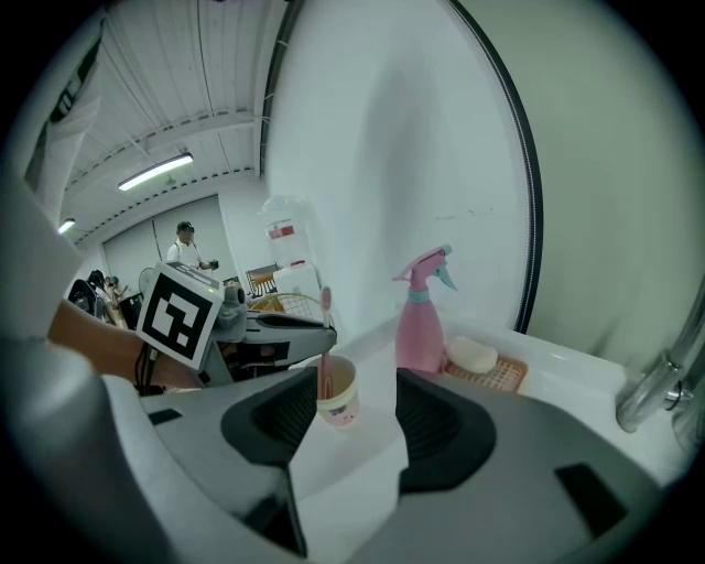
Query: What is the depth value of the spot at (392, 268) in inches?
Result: Approx. 18.1 inches.
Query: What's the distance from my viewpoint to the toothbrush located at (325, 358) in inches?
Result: Approx. 7.5 inches.
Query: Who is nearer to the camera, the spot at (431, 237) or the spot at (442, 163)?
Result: The spot at (442, 163).
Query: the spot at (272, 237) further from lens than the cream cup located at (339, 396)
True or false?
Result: True.
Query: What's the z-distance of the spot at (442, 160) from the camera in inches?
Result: Approx. 9.4 inches.
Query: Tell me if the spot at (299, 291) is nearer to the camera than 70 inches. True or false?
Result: True.
